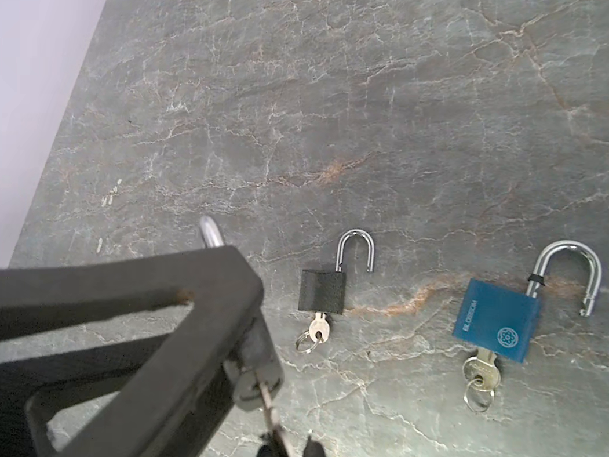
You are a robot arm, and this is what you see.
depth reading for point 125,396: 68mm
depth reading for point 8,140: 504mm
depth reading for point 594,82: 250mm
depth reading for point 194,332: 79mm
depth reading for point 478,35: 290mm
